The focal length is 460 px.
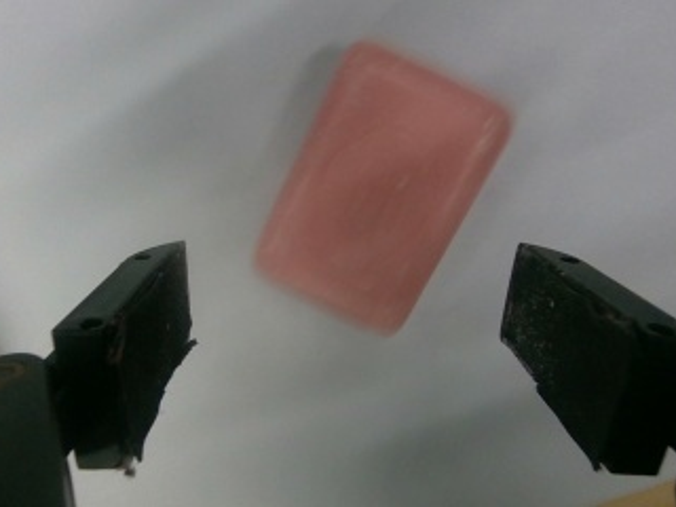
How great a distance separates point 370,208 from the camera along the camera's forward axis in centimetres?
13.4

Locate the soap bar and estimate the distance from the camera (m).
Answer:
(383, 184), 0.132 m

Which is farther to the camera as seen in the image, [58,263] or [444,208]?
[58,263]

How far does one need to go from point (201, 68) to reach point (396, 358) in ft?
0.414

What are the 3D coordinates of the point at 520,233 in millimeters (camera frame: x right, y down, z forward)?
(62, -7, 162)

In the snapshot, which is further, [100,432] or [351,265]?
[351,265]

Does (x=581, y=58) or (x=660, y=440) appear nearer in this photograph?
(x=660, y=440)

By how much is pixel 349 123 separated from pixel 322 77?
36mm

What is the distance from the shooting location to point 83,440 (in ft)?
0.217

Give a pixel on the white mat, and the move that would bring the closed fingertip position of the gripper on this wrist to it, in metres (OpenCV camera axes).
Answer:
[592,117], offset (0.081, -0.050, 0.040)

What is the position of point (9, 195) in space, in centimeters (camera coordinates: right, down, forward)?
(-13.0, -2.3, 17.2)

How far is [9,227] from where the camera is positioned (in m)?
0.175

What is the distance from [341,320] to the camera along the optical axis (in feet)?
0.569

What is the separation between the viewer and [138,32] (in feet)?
0.509

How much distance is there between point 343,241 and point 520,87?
77 mm

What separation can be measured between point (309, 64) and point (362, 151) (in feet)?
0.148

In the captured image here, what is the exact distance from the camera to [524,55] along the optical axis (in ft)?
0.490

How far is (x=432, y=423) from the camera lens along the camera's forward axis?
180 millimetres

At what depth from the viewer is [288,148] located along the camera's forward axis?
16.1 cm
